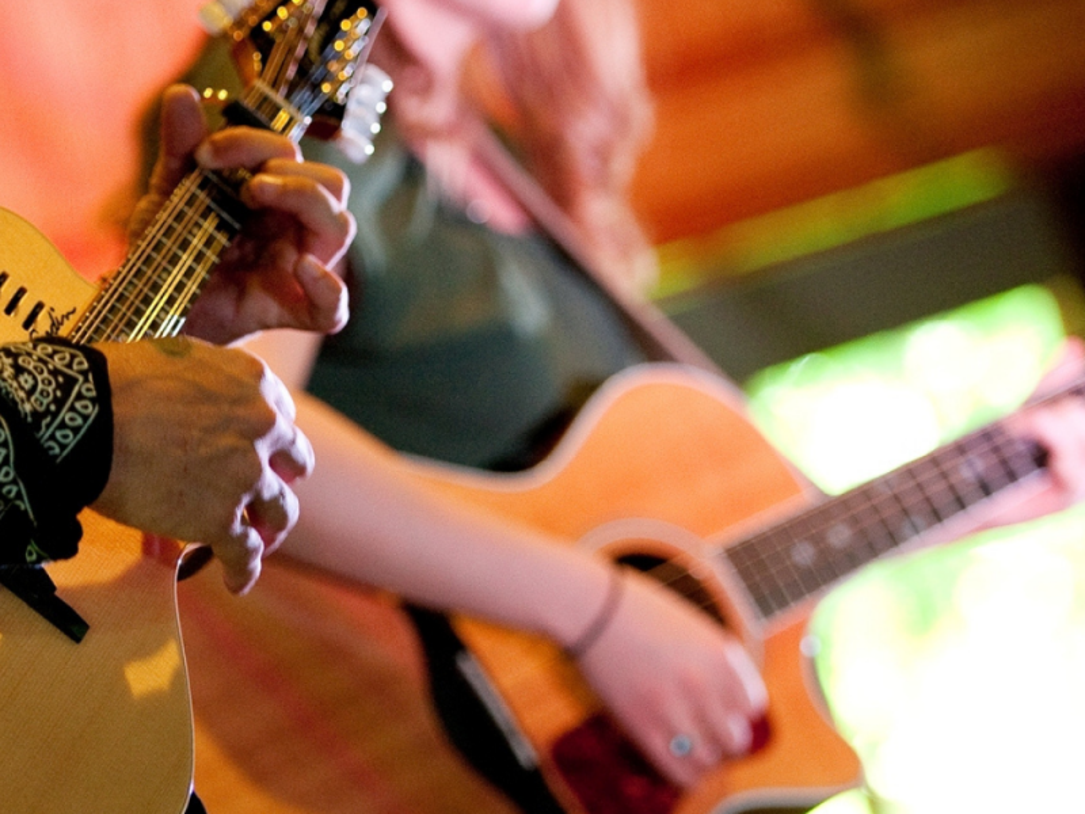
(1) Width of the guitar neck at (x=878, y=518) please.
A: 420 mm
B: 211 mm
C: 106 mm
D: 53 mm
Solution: D
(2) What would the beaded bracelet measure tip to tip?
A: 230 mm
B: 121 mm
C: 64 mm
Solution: C
